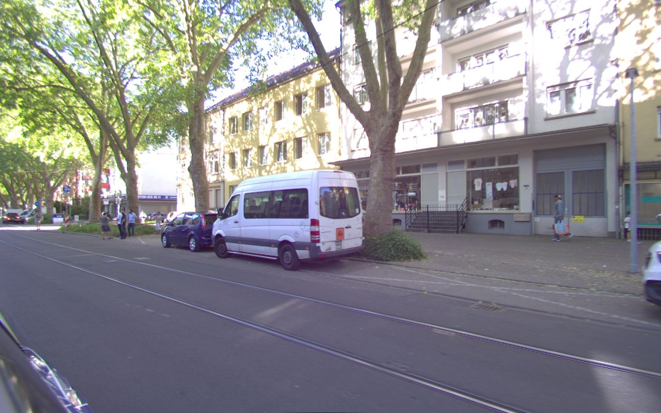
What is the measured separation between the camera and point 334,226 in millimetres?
8685

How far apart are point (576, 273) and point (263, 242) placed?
7.92 m

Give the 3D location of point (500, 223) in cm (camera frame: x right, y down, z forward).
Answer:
(921, 95, 1808)

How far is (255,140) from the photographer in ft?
109

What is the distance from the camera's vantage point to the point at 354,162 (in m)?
22.6

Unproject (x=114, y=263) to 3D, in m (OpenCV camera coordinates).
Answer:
(-6.75, 1.80, 10.98)

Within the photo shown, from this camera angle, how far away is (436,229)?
18893mm

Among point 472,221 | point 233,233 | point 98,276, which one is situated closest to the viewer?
point 98,276

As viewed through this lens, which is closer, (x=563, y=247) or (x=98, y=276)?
(x=98, y=276)

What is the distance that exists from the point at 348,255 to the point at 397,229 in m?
3.06

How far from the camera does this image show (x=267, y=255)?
32.0 feet

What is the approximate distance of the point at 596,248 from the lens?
12.3 meters

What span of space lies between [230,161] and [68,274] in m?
28.9

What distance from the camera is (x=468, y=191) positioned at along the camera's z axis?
19742 mm

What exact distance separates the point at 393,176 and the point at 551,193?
1057cm

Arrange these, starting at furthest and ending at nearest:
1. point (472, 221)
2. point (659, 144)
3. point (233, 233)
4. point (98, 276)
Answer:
1. point (472, 221)
2. point (659, 144)
3. point (233, 233)
4. point (98, 276)

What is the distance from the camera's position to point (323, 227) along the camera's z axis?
8.46 meters

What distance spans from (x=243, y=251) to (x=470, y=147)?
12.8 meters

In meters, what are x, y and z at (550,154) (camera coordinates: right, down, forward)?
(10.88, -2.42, 16.59)

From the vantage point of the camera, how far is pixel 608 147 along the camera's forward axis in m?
14.8

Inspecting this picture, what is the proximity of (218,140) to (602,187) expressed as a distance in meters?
34.0

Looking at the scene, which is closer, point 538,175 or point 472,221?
point 538,175
